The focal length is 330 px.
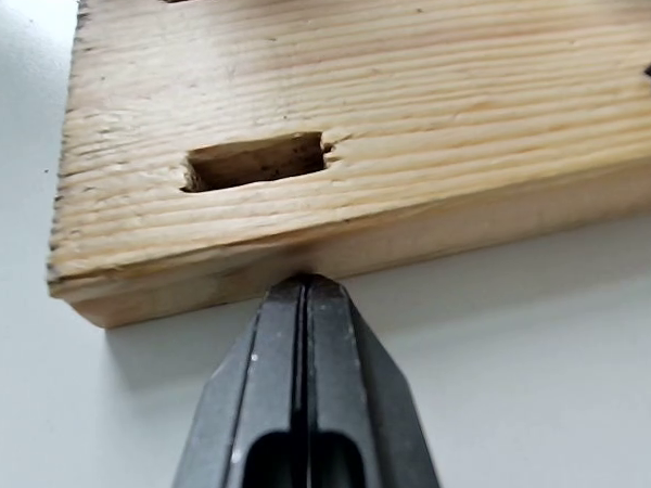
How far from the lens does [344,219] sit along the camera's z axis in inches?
3.17

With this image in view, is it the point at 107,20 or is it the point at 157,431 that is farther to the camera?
the point at 107,20

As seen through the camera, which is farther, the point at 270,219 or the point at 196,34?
the point at 196,34

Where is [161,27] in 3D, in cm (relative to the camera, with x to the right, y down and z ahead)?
(-5.6, -7.3, 11.5)

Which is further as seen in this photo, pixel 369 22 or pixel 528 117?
pixel 369 22

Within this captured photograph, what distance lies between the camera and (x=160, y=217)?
8.0 cm

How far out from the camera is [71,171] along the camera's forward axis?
0.086 meters

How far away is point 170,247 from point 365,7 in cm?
11.2

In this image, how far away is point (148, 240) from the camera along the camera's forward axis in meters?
0.077

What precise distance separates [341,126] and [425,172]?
0.027 metres

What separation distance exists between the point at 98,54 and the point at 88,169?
0.048 meters

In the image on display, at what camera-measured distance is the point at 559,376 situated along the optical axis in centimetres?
9.2

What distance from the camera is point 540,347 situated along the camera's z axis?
0.096m

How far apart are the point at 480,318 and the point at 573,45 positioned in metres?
0.099

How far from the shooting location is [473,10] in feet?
0.408

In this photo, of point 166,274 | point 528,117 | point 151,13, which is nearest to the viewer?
point 166,274

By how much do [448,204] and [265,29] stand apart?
3.46 inches

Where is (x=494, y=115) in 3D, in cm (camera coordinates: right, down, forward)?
(4.8, -3.6, 9.8)

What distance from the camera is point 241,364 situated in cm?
6.2

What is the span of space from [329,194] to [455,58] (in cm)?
6.8

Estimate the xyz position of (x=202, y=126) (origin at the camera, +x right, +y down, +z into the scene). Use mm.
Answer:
(-35, -33, 95)

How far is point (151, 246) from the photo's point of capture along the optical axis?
7.6 centimetres

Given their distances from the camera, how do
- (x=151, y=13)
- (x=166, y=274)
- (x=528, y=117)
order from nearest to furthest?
(x=166, y=274) < (x=528, y=117) < (x=151, y=13)
